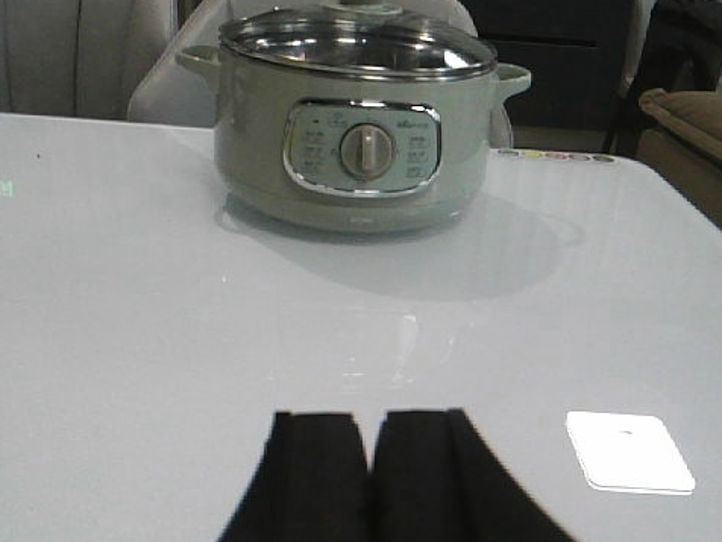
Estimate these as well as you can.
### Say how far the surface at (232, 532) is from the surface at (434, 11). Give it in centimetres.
I get 97.4 centimetres.

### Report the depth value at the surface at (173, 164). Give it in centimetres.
I'd estimate 74.3 centimetres.

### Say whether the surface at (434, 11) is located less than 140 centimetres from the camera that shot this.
Yep.

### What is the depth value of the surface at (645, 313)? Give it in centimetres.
The depth is 54.6 centimetres.

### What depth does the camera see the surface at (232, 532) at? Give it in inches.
Somewhere near 3.4 inches.

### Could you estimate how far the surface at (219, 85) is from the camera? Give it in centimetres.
It's about 61.0 centimetres away.

